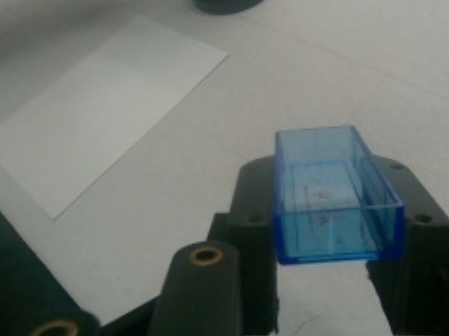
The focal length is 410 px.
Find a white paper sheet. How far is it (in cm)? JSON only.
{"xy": [59, 144], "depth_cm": 26.0}
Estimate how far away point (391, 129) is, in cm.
21.8
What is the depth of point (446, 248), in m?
0.074
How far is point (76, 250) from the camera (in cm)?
21.3
